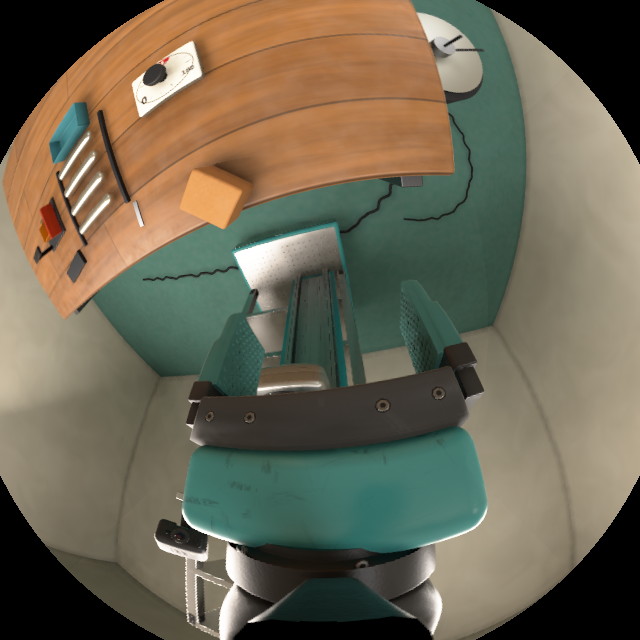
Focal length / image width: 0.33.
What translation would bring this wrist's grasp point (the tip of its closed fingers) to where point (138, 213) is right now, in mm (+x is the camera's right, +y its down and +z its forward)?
(-377, -220, 159)

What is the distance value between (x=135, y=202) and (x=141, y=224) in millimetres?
52

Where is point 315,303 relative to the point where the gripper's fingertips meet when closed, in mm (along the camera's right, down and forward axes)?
(-22, -71, 784)

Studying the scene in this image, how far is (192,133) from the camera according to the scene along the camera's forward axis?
0.706 ft

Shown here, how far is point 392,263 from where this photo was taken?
1.211 meters

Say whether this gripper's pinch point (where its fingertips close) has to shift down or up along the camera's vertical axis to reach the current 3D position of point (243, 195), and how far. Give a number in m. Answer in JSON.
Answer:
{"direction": "up", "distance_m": 0.183}

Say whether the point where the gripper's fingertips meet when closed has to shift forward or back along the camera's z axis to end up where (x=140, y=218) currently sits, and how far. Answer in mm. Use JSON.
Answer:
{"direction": "forward", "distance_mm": 167}

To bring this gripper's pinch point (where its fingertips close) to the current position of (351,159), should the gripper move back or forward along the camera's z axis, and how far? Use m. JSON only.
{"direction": "forward", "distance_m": 0.141}

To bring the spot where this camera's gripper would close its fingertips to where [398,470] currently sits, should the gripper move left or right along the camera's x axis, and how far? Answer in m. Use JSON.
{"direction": "right", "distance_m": 0.017}

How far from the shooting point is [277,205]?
977 mm

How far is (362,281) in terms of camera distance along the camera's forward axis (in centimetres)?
129.9

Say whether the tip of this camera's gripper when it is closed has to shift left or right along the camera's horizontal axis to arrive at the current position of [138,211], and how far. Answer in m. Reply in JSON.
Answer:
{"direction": "left", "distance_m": 0.376}

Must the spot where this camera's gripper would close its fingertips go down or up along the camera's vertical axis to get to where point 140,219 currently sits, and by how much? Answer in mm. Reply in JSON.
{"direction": "up", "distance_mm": 209}

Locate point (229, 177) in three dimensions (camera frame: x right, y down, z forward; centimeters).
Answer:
(-13.8, -21.7, 25.6)

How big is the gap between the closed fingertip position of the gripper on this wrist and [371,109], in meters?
0.343

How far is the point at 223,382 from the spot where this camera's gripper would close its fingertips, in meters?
0.069

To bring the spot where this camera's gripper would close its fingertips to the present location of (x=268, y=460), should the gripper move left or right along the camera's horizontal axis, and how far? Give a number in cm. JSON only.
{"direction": "left", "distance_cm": 1.8}

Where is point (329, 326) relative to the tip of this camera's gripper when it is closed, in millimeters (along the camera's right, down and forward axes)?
(30, 22, 611)
